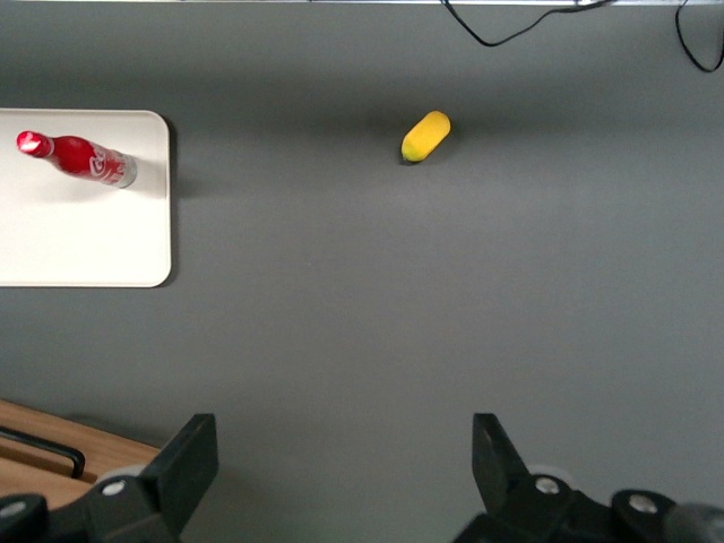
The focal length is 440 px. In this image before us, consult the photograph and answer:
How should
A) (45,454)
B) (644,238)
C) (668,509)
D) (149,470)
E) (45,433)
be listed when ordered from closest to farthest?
(668,509), (149,470), (45,454), (45,433), (644,238)

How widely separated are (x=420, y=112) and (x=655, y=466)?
69.6 cm

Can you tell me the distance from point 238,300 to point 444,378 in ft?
1.143

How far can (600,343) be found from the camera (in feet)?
2.302

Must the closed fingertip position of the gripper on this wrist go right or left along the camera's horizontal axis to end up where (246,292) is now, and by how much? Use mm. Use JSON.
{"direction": "left", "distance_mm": 180}

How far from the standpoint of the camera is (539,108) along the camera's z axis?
677 mm

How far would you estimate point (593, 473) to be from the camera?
0.714m

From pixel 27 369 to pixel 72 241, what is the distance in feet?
0.708

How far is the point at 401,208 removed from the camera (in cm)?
67.9

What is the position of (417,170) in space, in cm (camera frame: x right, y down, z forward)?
(7.8, -15.8, 67.7)

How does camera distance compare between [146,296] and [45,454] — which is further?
[146,296]

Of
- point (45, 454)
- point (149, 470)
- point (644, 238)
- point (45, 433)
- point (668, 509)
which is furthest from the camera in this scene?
point (644, 238)

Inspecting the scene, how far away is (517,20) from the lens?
66.8 cm

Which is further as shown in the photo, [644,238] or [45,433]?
[644,238]

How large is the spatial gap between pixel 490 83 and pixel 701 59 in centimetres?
33.7

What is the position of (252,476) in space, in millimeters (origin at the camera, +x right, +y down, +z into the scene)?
(-185, 331, 698)

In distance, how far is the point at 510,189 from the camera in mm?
683

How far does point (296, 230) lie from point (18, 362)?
0.485 meters

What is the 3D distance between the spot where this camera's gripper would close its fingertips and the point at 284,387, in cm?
56.5

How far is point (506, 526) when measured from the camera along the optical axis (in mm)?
79

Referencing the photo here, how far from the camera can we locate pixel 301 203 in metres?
0.675

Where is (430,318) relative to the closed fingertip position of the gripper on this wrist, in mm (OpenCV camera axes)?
(109, 20, 536)

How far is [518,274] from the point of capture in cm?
69.1

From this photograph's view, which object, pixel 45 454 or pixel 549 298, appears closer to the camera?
pixel 45 454

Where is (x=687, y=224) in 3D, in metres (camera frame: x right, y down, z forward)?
(0.514, -0.076, 0.694)

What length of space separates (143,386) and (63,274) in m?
0.213

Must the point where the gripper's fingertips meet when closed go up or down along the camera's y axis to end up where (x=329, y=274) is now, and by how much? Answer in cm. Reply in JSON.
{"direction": "up", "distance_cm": 4.9}
